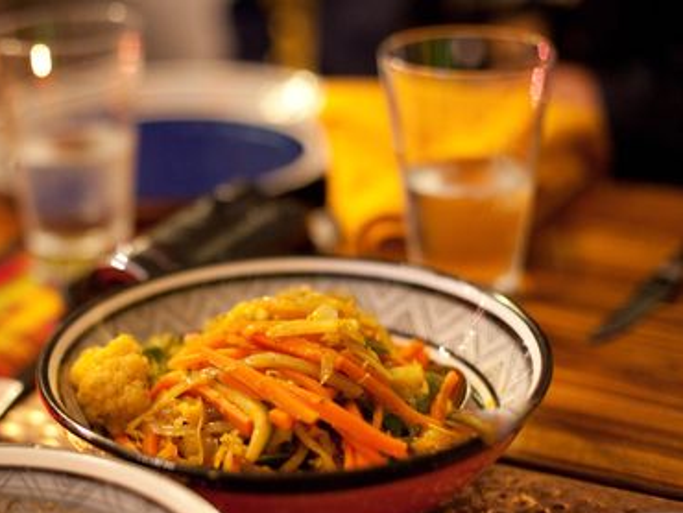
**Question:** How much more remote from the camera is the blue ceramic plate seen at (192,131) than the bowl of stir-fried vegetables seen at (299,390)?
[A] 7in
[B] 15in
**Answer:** [B] 15in

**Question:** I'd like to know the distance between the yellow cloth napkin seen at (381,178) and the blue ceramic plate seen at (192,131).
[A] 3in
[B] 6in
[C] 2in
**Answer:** [B] 6in

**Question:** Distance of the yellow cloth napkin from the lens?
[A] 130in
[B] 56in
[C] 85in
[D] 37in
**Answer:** [D] 37in

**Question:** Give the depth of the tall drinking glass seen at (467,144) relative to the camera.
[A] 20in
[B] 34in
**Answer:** [B] 34in

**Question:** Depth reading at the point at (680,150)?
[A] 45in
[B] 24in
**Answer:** [A] 45in

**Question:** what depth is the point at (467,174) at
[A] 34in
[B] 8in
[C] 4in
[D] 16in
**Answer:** [A] 34in

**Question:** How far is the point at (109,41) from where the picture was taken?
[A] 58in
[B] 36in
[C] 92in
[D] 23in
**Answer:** [B] 36in

